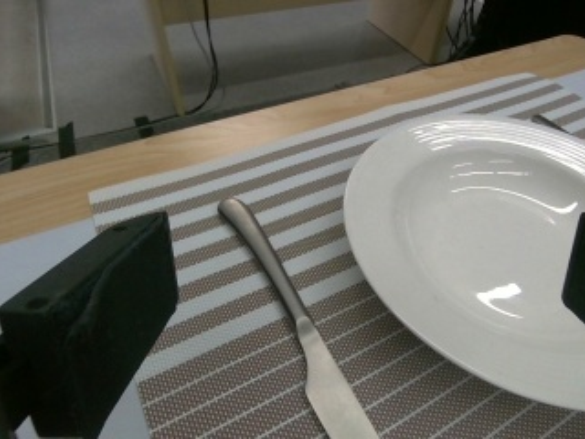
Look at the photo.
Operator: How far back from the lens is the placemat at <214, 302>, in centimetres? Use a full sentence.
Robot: The placemat at <214, 302> appears at a camera distance of 23.0 cm.
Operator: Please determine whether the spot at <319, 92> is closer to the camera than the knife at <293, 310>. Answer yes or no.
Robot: No
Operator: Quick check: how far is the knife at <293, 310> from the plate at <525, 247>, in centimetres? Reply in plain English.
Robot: Straight-line distance, the knife at <293, 310> to the plate at <525, 247>: 15.5 cm.
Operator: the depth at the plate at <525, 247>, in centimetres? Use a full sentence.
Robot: The camera sees the plate at <525, 247> at a depth of 24.4 cm.
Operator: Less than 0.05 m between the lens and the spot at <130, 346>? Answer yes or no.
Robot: No
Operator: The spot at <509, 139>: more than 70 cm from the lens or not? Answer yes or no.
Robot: No
